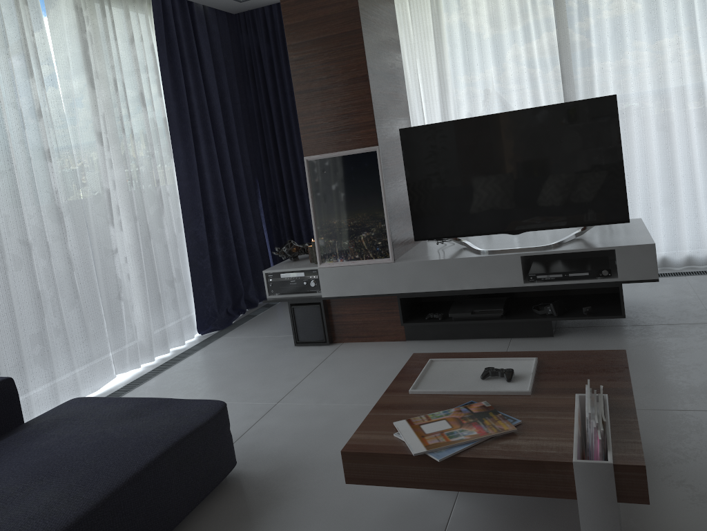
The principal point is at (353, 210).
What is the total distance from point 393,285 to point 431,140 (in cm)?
90

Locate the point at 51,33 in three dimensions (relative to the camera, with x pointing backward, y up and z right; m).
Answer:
(-3.58, 1.04, -1.77)

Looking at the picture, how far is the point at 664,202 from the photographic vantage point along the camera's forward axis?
4489 mm

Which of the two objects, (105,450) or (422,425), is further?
(105,450)

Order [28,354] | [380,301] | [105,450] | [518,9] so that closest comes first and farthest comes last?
1. [105,450]
2. [28,354]
3. [380,301]
4. [518,9]

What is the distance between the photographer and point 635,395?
2.59 metres

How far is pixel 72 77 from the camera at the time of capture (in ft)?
12.3

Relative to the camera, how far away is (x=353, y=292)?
3.77 meters

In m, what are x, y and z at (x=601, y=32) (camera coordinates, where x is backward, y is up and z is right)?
(-4.46, 1.30, 1.81)

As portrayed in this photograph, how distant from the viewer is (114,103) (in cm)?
396

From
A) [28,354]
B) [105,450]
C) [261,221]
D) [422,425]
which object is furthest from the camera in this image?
[261,221]

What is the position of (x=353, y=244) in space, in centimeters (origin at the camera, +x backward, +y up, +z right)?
(-375, -20, 0)

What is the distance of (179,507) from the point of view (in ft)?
6.77

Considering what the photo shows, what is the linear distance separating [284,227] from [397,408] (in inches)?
142

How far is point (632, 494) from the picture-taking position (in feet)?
4.87

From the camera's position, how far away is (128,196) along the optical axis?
400 centimetres

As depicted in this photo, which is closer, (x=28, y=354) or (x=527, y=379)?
(x=527, y=379)

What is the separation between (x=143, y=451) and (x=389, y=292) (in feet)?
6.29

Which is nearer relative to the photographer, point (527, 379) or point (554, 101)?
point (527, 379)

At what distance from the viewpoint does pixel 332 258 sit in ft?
12.5

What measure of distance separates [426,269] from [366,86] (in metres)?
1.13

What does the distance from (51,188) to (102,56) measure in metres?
1.01

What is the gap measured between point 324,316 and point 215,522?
1833 millimetres
